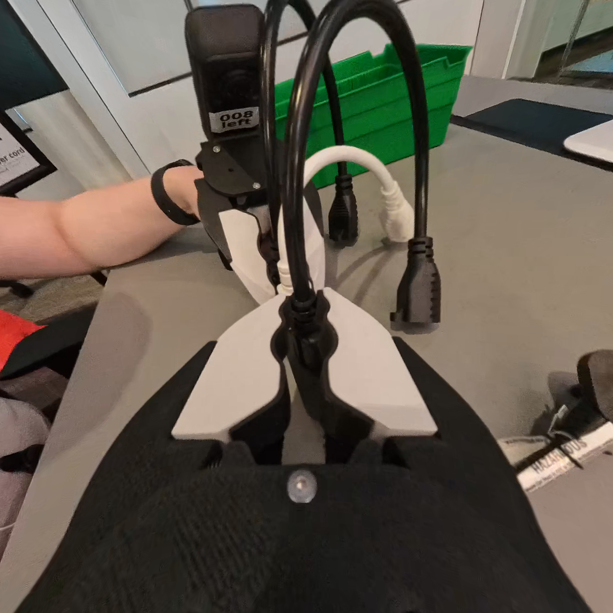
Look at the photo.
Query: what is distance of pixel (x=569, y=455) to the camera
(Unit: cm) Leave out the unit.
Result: 11.6
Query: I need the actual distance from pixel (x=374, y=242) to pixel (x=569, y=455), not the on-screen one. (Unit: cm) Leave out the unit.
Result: 21.7
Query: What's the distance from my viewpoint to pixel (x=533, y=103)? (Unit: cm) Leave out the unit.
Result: 40.6
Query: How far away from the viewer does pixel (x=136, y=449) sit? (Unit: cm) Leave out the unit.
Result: 6.0
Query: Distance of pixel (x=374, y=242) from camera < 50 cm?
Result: Yes.
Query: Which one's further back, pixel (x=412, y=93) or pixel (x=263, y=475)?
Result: pixel (x=412, y=93)
